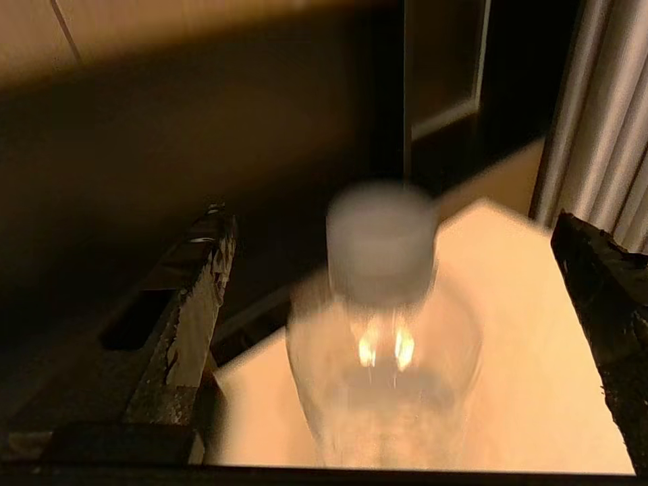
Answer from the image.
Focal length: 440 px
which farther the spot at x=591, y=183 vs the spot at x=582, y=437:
The spot at x=591, y=183.
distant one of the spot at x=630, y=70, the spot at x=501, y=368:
The spot at x=630, y=70.
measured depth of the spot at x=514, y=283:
33.5 cm.
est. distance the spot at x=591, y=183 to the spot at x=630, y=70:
17.4 cm.
